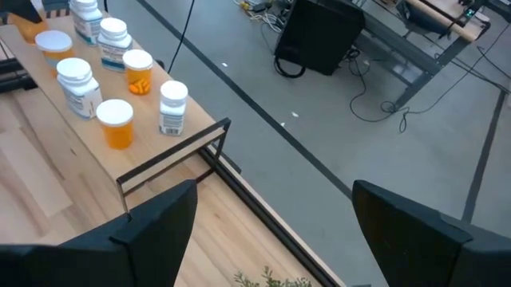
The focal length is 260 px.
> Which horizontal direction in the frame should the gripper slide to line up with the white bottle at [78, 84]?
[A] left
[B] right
A
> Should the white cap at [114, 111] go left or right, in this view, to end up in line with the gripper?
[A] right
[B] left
A
